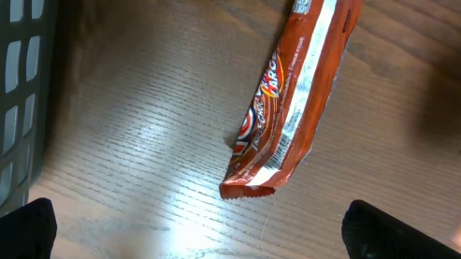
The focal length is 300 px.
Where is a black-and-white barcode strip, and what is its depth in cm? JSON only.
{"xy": [272, 165], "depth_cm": 20.9}
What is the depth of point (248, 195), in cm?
22.7
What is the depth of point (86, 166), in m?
0.259
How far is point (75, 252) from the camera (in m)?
0.289
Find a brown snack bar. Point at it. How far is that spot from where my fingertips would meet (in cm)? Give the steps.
Where the fingertips would meet: at (193, 217), depth ≈ 9.5 cm
Brown snack bar: at (280, 122), depth ≈ 20.4 cm
Ahead = object depth - fingertip depth = 20.4 - 9.5 = 10.9 cm
Right of the fingertips ≈ 5.7 cm
Down from the fingertips ≈ -2.5 cm
Distance = √(ahead² + right² + down²) = √(10.9² + 5.7² + (-2.5)²) = 12.6 cm
